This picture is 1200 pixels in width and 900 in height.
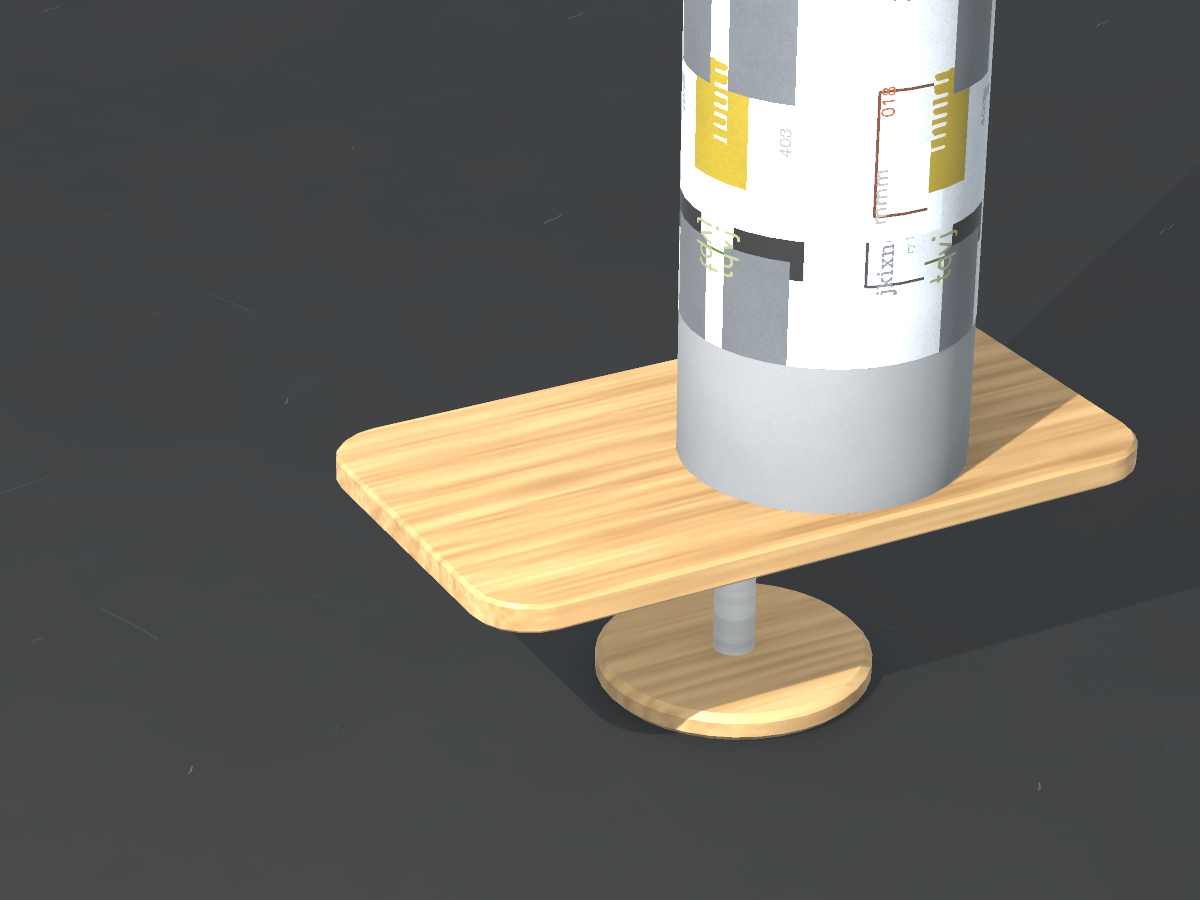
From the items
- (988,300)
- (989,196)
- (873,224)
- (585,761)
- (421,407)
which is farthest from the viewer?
(989,196)

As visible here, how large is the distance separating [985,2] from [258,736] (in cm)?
26.7

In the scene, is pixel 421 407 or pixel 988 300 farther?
pixel 988 300

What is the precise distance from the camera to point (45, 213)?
1.184 meters

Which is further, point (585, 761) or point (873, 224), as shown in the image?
point (585, 761)

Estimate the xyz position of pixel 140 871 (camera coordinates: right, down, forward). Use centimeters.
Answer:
(-11.2, 10.3, 81.2)

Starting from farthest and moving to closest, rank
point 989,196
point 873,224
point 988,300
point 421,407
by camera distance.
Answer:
1. point 989,196
2. point 988,300
3. point 421,407
4. point 873,224

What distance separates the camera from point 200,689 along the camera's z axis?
89.0cm

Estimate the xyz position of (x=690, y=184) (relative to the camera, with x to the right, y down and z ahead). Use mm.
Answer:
(22, -66, 821)

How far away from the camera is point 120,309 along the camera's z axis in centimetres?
111.0

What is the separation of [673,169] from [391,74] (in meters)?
0.148

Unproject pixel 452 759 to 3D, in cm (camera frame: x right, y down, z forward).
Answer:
(-3.8, 8.0, 85.9)

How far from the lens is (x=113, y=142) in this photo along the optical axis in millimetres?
1246

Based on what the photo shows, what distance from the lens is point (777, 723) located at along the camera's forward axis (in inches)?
34.07

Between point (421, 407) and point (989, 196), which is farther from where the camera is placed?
point (989, 196)

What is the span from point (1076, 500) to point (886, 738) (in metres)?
0.151

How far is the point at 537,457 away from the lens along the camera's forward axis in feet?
2.824

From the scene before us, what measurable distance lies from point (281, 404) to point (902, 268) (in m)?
0.297

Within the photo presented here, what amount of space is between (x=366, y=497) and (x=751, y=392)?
0.103 metres

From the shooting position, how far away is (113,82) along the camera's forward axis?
130.3 cm

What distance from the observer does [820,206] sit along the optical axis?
79.6 centimetres

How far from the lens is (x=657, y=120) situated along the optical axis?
1269 mm

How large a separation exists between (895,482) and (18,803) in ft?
0.772
